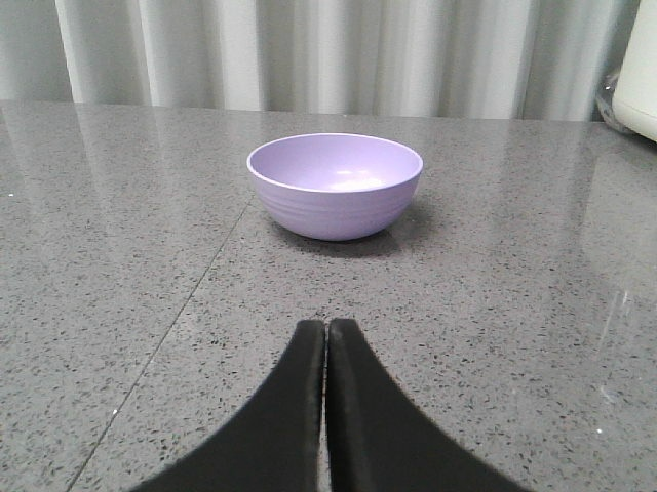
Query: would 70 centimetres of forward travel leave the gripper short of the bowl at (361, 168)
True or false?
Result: false
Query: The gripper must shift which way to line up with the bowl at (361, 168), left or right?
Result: right
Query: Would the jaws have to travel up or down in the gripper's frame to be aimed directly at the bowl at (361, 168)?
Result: down
